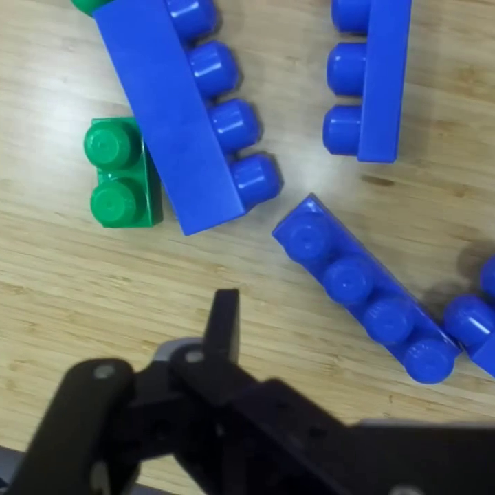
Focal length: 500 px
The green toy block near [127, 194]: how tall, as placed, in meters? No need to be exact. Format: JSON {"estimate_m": 0.04}
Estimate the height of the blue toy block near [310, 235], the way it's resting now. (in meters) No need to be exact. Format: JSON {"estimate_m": 0.04}
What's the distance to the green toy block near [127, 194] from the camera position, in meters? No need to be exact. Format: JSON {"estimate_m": 0.27}
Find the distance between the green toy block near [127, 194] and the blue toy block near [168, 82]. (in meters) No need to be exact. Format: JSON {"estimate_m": 0.06}
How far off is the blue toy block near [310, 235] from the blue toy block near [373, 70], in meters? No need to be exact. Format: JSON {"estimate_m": 0.09}
